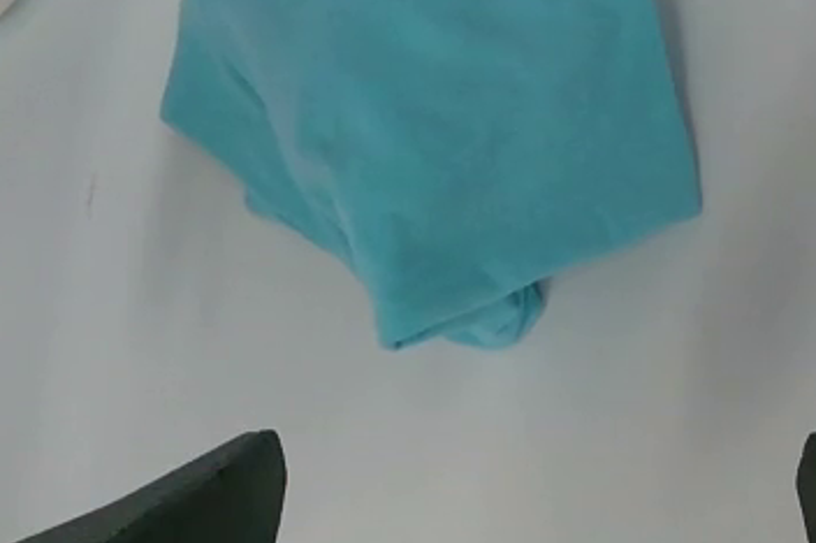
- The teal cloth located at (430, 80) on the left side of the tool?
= yes
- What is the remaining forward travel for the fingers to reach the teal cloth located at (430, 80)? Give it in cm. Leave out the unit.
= 20.2
